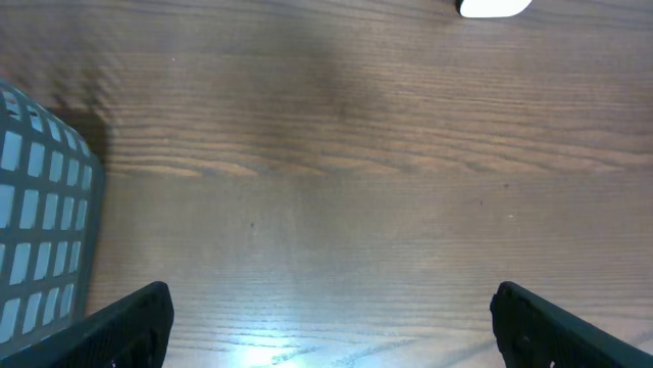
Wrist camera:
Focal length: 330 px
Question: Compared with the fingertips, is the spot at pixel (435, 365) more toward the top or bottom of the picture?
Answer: bottom

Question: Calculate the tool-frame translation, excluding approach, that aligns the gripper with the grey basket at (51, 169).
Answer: 21.0 centimetres left; 2.6 centimetres down

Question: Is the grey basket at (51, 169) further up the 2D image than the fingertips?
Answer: yes

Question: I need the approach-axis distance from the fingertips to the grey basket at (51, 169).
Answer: 15.7 centimetres

